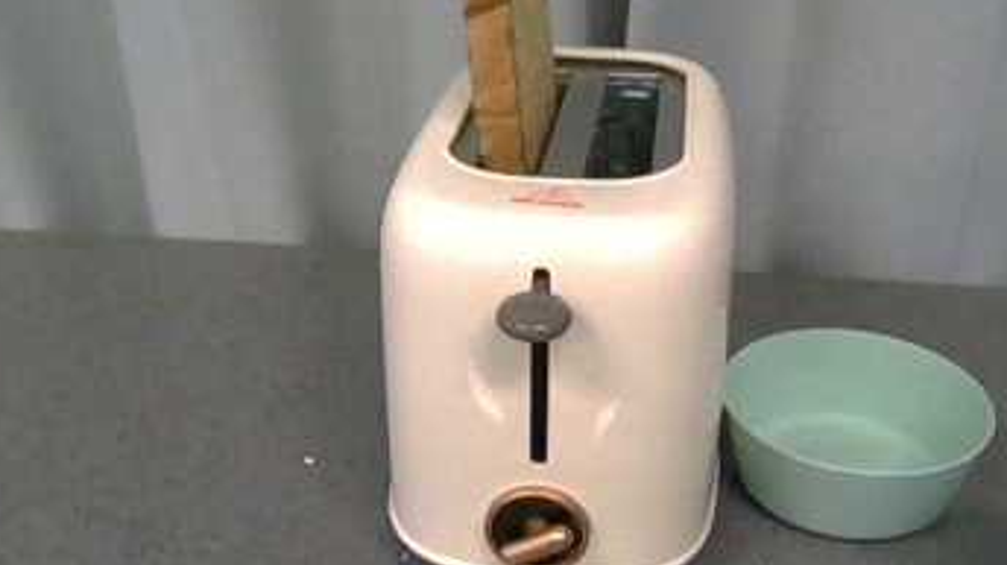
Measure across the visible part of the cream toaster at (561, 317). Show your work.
Real size ~ 12.1 cm
Edge pixels: (384, 317), (727, 317)
Size in the image = 727 - 384 = 343 px
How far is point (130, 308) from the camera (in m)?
0.683
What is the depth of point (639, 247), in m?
0.382
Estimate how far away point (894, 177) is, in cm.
70.4
